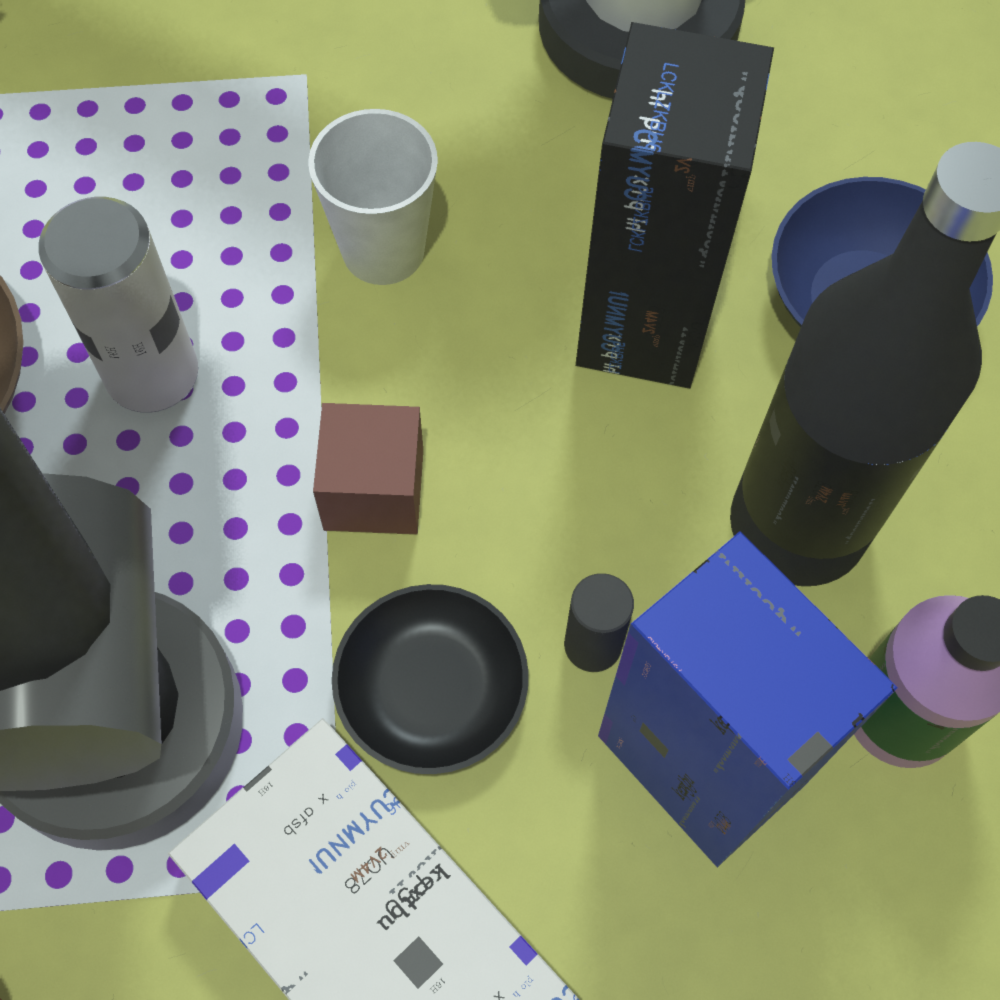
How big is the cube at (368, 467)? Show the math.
True size ~ 6.9 cm
Edge pixels: (365, 531), (371, 405)
Apparent size = sqrt((371 - 365)**2 + (531 - 405)**2) = 126 px
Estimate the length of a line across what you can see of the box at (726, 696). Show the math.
True size ~ 8.9 cm
Edge pixels: (643, 613), (809, 779)
Apparent size = sqrt((809 - 643)**2 + (779 - 613)**2) = 235 px
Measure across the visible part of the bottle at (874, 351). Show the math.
True size ~ 7.4 cm
Edge pixels: (809, 309), (960, 408)
Apparent size = sqrt((960 - 809)**2 + (408 - 309)**2) = 181 px
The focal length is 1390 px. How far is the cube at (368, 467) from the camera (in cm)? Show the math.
Depth = focal length * true size / apparent size = 1390 * 6.9 / 126 = 76.1 cm
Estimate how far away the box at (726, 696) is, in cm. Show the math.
Depth = focal length * true size / apparent size = 1390 * 8.9 / 235 = 52.6 cm
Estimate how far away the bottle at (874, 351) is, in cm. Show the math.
Depth = focal length * true size / apparent size = 1390 * 7.4 / 181 = 56.8 cm
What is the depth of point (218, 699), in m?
0.673
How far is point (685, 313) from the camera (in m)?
0.719
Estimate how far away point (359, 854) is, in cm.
64.3
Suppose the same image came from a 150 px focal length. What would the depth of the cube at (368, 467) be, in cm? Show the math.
Depth = focal length * true size / apparent size = 150 * 6.9 / 126 = 8.2 cm
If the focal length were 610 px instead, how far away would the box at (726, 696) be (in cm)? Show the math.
Depth = focal length * true size / apparent size = 610 * 8.9 / 235 = 23.1 cm
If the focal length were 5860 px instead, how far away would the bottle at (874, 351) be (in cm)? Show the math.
Depth = focal length * true size / apparent size = 5860 * 7.4 / 181 = 239.6 cm
